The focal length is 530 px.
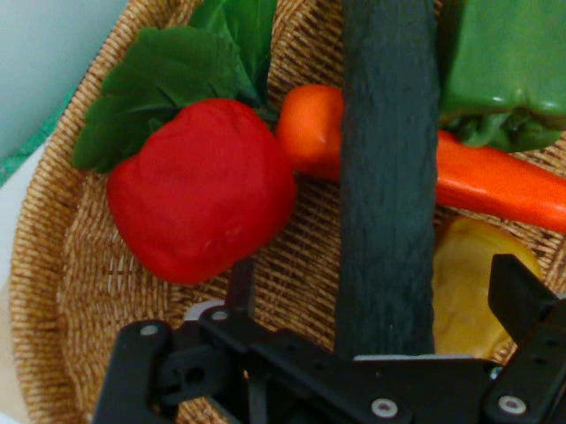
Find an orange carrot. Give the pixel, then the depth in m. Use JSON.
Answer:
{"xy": [495, 181], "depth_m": 0.241}

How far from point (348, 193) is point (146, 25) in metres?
0.11

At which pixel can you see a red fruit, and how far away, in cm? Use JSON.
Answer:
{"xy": [200, 190], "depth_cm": 20.4}

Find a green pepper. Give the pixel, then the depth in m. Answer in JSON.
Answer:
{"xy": [508, 62], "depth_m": 0.216}

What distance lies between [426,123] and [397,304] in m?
0.07

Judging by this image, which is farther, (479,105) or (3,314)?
(3,314)

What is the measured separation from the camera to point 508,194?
24.2 cm

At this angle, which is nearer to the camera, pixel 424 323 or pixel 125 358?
pixel 125 358

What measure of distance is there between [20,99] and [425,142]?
41.8 cm

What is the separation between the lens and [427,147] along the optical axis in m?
0.21

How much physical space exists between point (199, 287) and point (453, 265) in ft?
0.40

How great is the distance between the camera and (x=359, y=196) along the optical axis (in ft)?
0.66

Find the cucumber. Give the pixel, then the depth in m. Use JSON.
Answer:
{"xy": [388, 177], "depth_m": 0.199}

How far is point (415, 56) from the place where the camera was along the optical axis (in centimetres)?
21.4

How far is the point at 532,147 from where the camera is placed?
256mm

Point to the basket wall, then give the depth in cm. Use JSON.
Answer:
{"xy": [54, 264], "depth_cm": 21.8}

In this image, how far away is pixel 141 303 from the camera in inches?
10.27

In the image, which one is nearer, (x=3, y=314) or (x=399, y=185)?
(x=399, y=185)

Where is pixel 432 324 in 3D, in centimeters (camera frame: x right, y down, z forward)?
(5.5, 4.2, 19.8)

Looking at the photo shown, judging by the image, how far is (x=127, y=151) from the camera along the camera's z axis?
0.718 ft

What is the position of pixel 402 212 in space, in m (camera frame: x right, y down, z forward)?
(0.043, 0.000, 0.195)

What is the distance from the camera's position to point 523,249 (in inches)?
8.93
